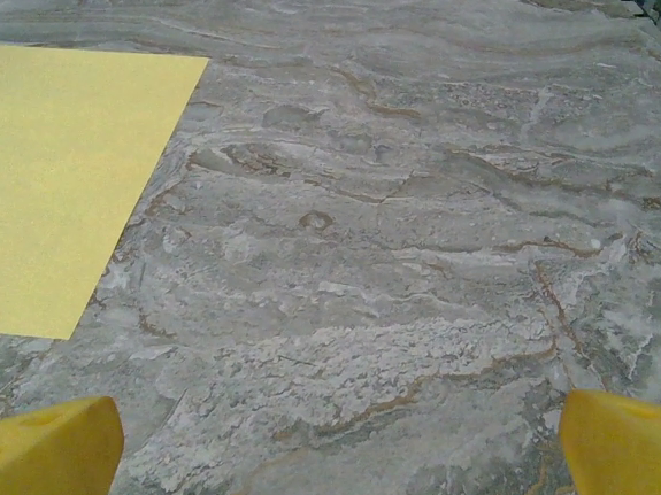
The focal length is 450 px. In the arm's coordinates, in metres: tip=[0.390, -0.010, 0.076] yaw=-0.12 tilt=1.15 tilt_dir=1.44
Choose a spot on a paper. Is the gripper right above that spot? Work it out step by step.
Paper: pixel (71, 128)
Where the gripper would land: (340, 483)
Error right in the picture ≈ -0.142 m
Error up in the picture ≈ 0.174 m
Picture right, in the arm's axes = (cos(yaw), sin(yaw)) = (cos(-0.12), sin(-0.12)) = (0.993, -0.120)
Picture up, in the arm's axes = (-sin(yaw), cos(yaw)) = (0.120, 0.993)
Move = error right × picture right + error up × picture up = -0.142 × (0.993, -0.120) + 0.174 × (0.120, 0.993) = (-0.120, 0.190) m
Goal = tip + move = (0.390, -0.010) + (-0.120, 0.190) = (0.270, 0.180) m
Distance to move = √((-0.120)² + 0.190²) = 0.225 m
Lined up (within 0.02 m)? 0.225 ≥ 0.02, so no
